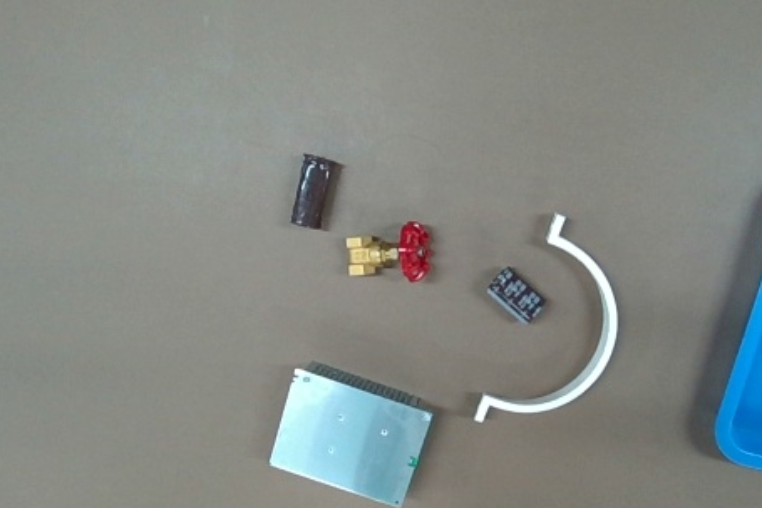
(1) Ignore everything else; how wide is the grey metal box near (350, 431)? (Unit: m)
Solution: 0.129m.
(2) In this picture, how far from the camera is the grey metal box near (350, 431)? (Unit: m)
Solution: 0.590m.
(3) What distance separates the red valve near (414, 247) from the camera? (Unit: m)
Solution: 0.550m.
